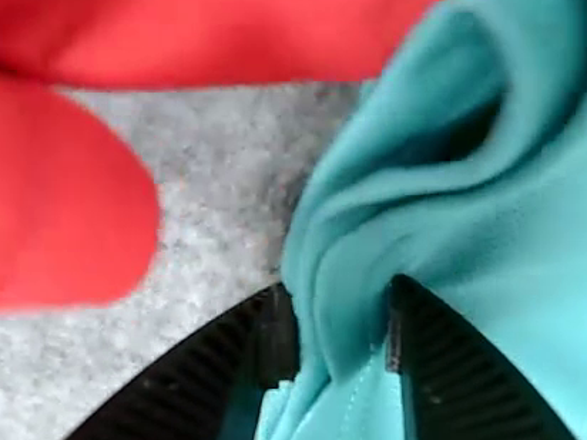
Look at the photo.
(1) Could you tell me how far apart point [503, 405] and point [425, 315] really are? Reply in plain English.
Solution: Around 2.3 cm, point to point.
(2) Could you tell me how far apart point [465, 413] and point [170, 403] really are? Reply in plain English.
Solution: Around 4.3 cm, point to point.
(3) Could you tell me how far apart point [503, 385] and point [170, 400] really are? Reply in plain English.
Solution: Around 5.0 cm, point to point.
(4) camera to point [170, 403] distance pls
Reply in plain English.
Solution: I'd say 9.7 cm.
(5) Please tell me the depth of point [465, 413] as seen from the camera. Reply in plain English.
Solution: It's roughly 9.3 cm from the lens.
